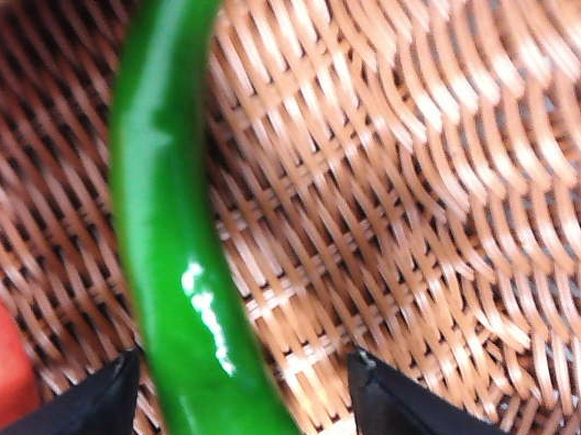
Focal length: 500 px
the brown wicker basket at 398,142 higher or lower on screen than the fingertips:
higher
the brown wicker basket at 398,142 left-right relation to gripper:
right
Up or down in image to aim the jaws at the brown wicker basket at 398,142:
up
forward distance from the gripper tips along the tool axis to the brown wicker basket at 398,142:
20 millimetres
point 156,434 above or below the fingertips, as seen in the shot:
below
